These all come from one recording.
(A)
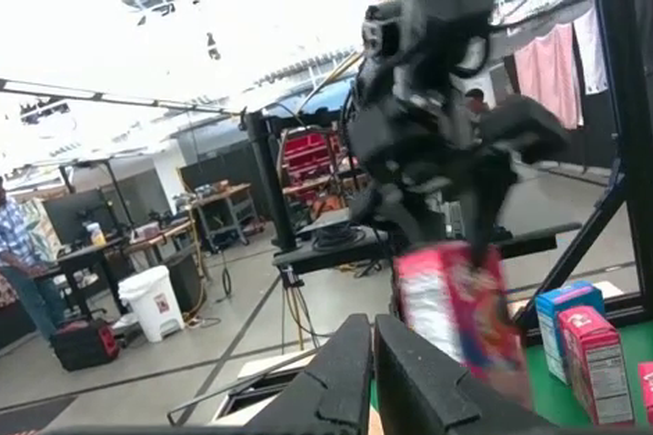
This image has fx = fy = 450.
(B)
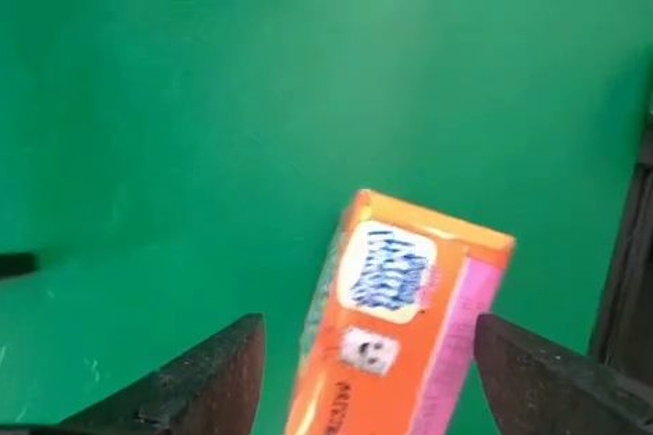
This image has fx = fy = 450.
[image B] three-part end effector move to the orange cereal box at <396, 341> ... 0.6 centimetres to the right, 0.1 centimetres down, 0.1 centimetres back.
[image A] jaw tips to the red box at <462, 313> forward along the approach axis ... 17.6 centimetres.
